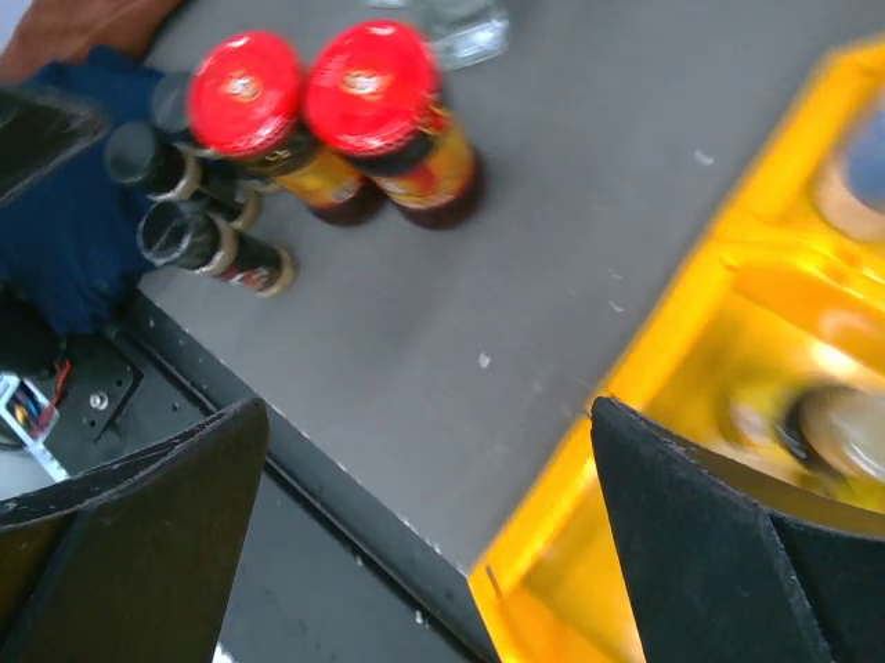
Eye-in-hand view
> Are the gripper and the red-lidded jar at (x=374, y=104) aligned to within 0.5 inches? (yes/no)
no
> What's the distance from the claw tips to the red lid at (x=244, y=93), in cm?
20.9
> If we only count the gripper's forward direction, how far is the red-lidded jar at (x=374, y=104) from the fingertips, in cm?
16.1
